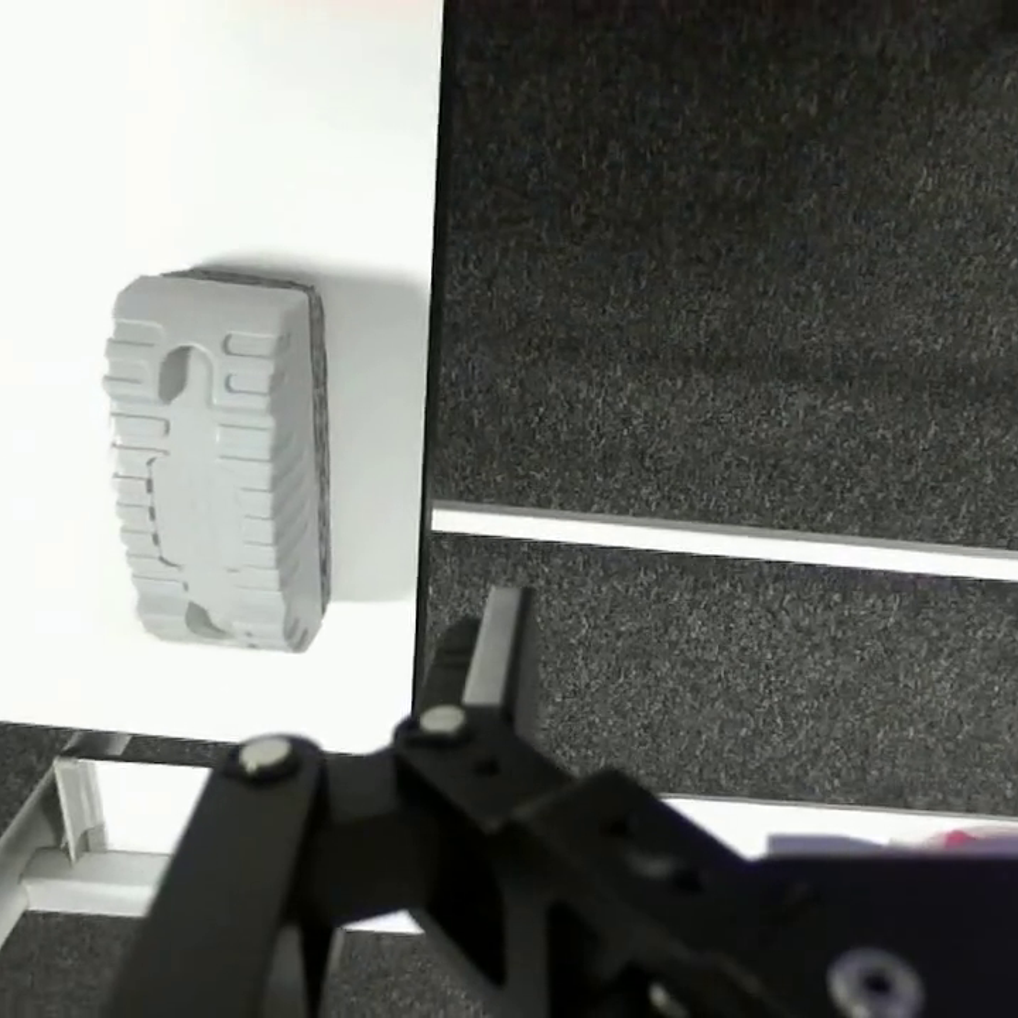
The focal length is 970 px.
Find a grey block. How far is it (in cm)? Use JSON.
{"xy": [211, 383], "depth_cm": 30.4}
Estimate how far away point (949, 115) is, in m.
1.008
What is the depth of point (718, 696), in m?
1.352
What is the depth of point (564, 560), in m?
1.250
